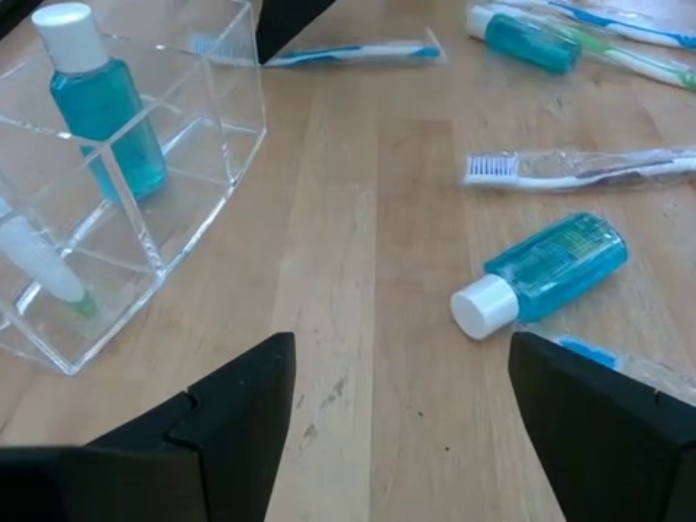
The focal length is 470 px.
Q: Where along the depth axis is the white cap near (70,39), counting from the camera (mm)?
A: 191 millimeters
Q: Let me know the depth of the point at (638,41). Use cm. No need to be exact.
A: 38 centimeters
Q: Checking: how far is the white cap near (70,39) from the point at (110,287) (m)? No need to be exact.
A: 0.11 meters
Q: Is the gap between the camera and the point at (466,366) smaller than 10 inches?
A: Yes
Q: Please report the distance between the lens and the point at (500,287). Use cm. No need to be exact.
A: 20 centimeters
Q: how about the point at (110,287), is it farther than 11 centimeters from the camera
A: Yes
